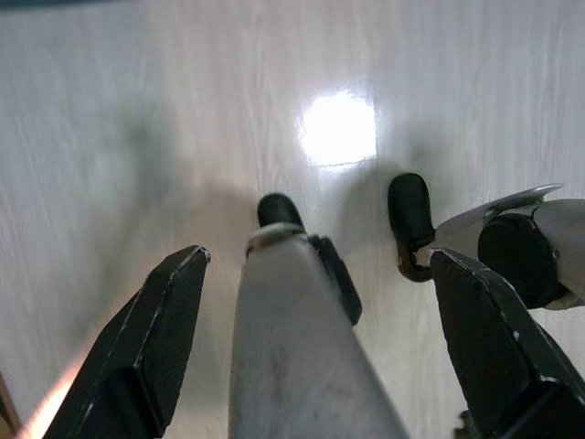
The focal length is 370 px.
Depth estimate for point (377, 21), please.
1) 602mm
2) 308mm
1
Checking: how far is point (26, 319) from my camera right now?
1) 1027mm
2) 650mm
2
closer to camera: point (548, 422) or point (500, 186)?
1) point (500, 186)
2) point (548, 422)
2
